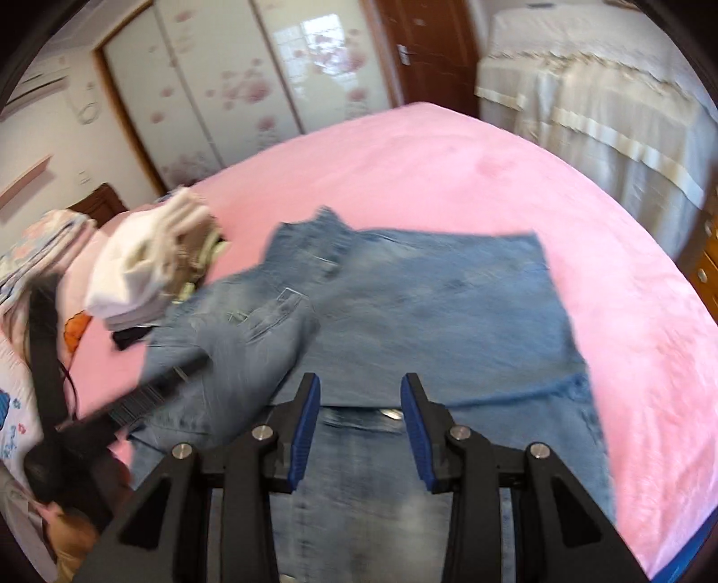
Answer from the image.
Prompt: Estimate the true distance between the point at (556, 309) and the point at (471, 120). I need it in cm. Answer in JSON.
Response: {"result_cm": 86.0}

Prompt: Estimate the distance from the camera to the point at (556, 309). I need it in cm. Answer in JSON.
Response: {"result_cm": 23.1}

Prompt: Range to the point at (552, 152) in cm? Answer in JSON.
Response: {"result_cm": 84.8}

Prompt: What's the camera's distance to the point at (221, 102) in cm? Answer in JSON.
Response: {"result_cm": 143.5}

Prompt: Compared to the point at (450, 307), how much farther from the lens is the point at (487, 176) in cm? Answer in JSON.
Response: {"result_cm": 17.0}

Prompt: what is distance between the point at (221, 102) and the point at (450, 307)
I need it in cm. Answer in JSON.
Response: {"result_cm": 223.8}

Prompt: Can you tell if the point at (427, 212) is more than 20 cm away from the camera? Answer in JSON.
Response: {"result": true}

